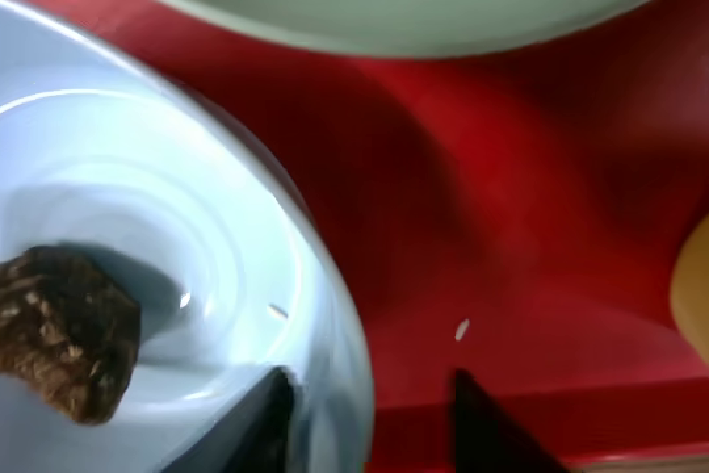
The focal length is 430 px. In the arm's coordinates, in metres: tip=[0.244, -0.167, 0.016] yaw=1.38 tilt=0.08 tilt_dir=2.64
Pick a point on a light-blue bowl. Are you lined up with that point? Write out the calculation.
Light-blue bowl: at (109, 197)
Going straight down, the gripper lands at: (367, 388)
Gap right in the picture ≈ -0.062 m
Gap up in the picture ≈ 0.037 m
Picture right, in the arm's axes = (cos(yaw), sin(yaw)) = (cos(1.38), sin(1.38)) = (0.190, 0.982)
Picture up, in the arm's axes = (-sin(yaw), cos(yaw)) = (-0.982, 0.190)
Move = gap right × picture right + gap up × picture up = -0.062 × (0.190, 0.982) + 0.037 × (-0.982, 0.190) = (-0.048, -0.054) m
Goal = tip + move = (0.244, -0.167) + (-0.048, -0.054) = (0.196, -0.221) m
Length of the move = √((-0.048)² + (-0.054)²) = 0.072 m
Lined up (within 0.02 m)? 0.072 ≥ 0.02, so no
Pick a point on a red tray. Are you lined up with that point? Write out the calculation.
Red tray: at (516, 197)
Going straight down, the gripper lands at: (367, 388)
Gap right in the picture ≈ 0.037 m
Gap up in the picture ≈ 0.038 m
Picture right, in the arm's axes = (cos(yaw), sin(yaw)) = (cos(1.38), sin(1.38)) = (0.190, 0.982)
Picture up, in the arm's axes = (-sin(yaw), cos(yaw)) = (-0.982, 0.190)
Move = gap right × picture right + gap up × picture up = 0.037 × (0.190, 0.982) + 0.038 × (-0.982, 0.190) = (-0.030, 0.044) m
Goal = tip + move = (0.244, -0.167) + (-0.030, 0.044) = (0.214, -0.123) m
Length of the move = √((-0.030)² + 0.044²) = 0.053 m
Lined up (within 0.02 m)? 0.053 ≥ 0.02, so no
